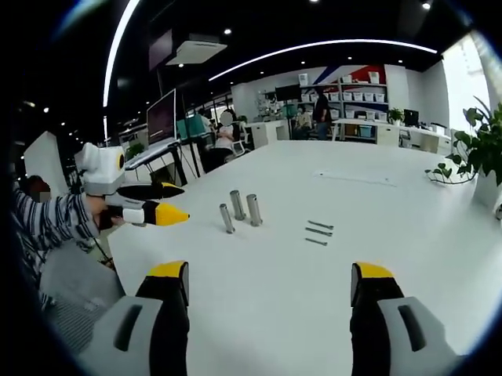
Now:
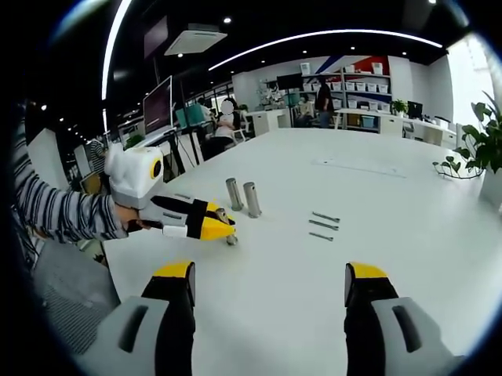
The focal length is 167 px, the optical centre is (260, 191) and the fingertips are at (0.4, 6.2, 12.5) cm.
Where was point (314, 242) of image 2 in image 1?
[310, 248]
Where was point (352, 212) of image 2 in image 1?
[345, 220]
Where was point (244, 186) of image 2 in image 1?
[247, 198]
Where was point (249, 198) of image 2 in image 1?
[251, 208]
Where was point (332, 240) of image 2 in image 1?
[327, 244]
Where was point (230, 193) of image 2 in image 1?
[234, 203]
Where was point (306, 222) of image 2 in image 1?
[302, 229]
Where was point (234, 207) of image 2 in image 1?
[237, 217]
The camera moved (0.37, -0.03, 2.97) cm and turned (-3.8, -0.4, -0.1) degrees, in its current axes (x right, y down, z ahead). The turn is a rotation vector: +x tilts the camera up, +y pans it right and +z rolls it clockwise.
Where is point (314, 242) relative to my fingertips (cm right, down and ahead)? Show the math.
In image 1: (310, 248)
Lens distortion: small
Without the rotation = (310, 248) rotated by (3.8, 0.4, 0.1) degrees = (310, 236)
Shift in y = 236 − 242 = -6 px, too small to triangulate
Depth ≈ 22.7 cm
Right of the camera ≈ 7.9 cm
Down from the camera ≈ 7.5 cm
From the fingertips = (right, down, depth) − fingertips = (7.9, 7.5, 22.7) − (0.4, 6.2, 12.5) = (7.5, 1.3, 10.2) cm
Between the fingers? no
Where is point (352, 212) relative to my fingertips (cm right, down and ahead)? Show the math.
In image 1: (345, 220)
Lens distortion: too large to triangulate
Depth ≈ 26.5 cm
Right of the camera ≈ 16.5 cm
Down from the camera ≈ 3.8 cm
From the fingertips = (right, down, depth) − fingertips = (16.5, 3.8, 26.5) − (0.4, 6.2, 12.5) = (16.1, -2.4, 14.0) cm
Between the fingers? no
